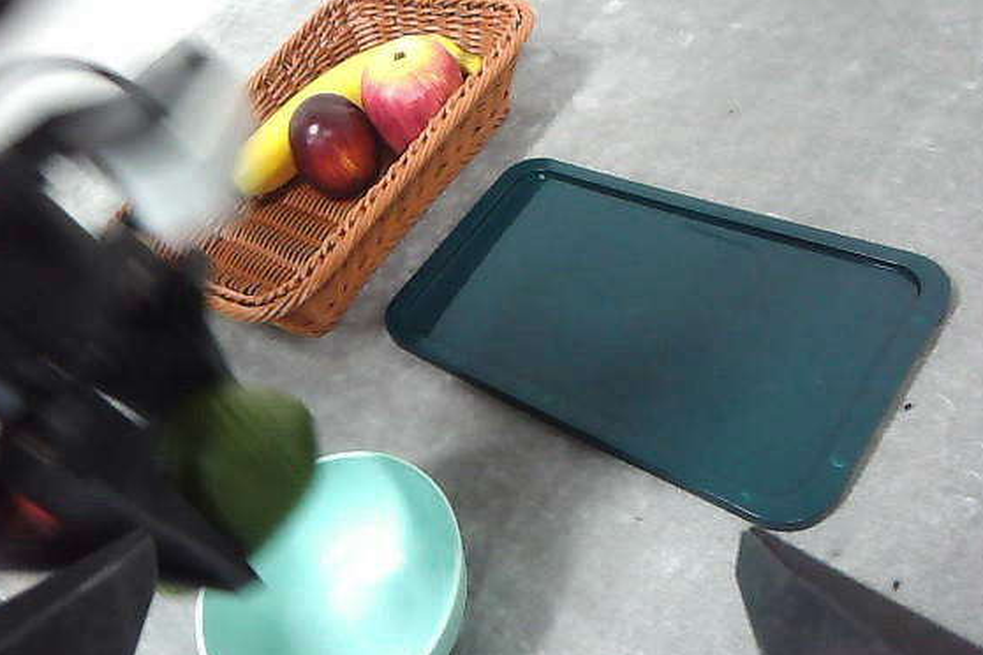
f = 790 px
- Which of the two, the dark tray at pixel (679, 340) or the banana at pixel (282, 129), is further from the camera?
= banana
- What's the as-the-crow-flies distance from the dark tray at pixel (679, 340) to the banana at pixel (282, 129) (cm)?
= 31.2
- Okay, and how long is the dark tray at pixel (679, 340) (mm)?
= 271
